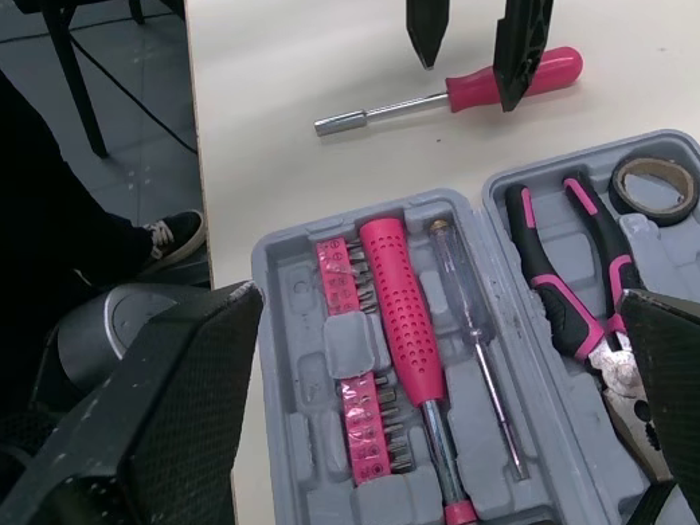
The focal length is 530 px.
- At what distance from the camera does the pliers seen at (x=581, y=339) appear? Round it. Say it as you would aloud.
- Nine inches.
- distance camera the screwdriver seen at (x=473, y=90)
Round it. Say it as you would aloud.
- Thirteen inches.
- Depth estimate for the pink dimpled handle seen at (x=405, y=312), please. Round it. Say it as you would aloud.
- Ten inches.
